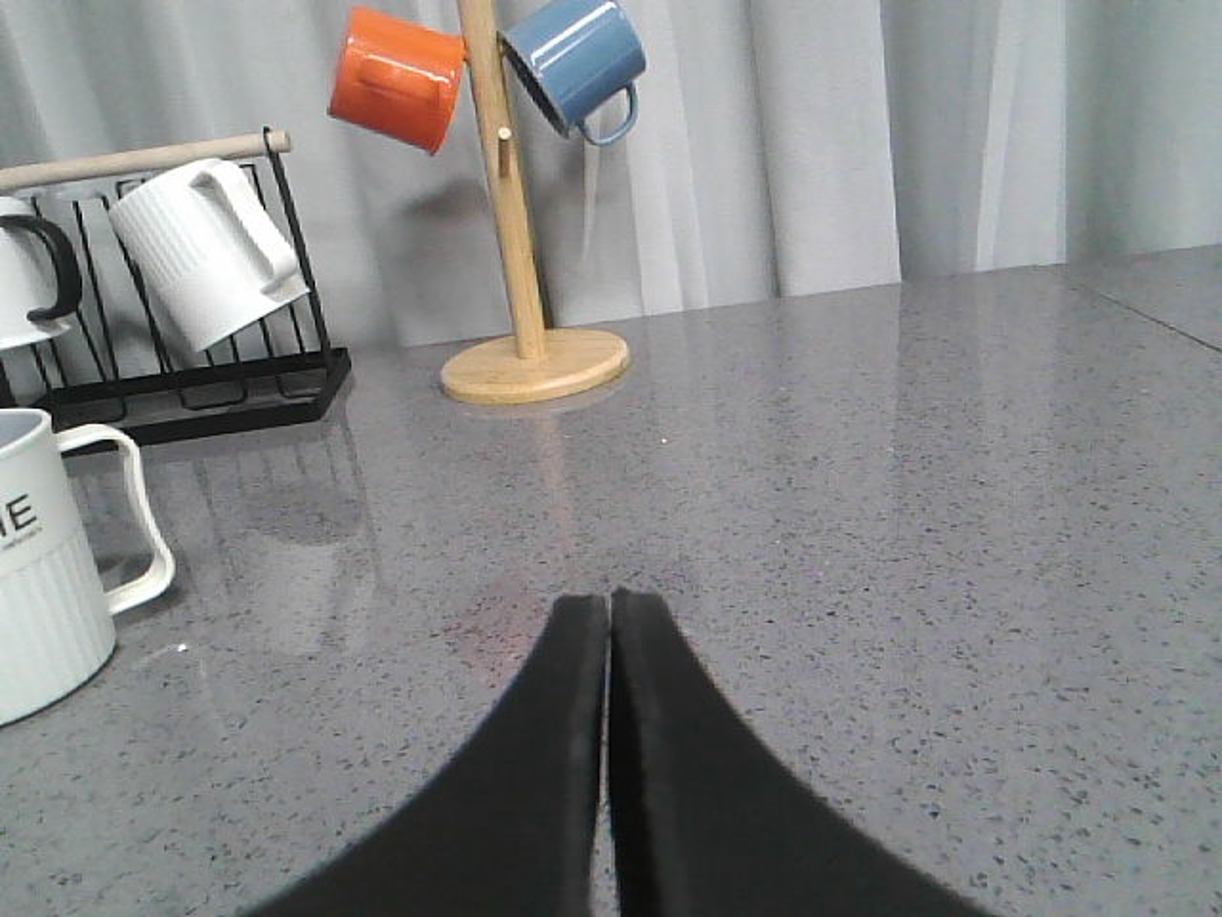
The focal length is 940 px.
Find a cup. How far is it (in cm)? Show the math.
Location: (48, 564)
Opposite edges: (88, 425), (88, 681)
Apparent span = 681 - 425 = 256 px
Real span ≈ 9.9 cm
Distance from the camera = focal length * real span / apparent span = 940 * 9.9 / 256 = 36.4 cm
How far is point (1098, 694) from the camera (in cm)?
27.9
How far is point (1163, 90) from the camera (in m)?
0.67
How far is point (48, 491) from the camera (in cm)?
33.6
